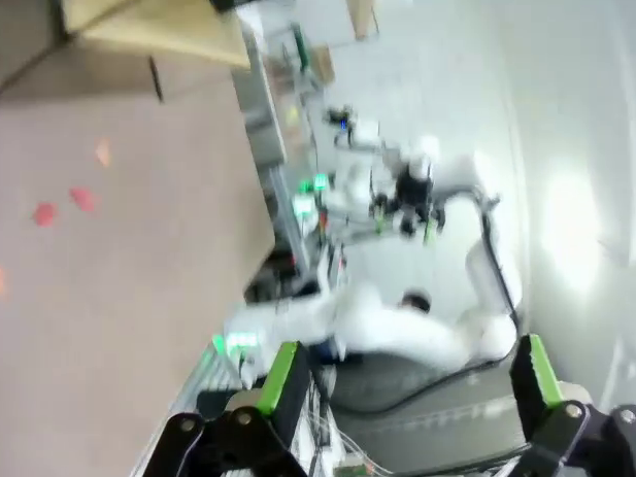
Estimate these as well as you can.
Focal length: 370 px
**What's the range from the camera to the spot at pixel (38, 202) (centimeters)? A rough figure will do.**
34

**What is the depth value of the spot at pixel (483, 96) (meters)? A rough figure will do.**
2.51

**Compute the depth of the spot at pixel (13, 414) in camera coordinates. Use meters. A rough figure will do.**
0.23

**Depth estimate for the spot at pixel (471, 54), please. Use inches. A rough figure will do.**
94

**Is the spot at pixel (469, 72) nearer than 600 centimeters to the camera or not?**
Yes.

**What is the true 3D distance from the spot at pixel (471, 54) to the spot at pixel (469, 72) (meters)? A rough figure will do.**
0.15

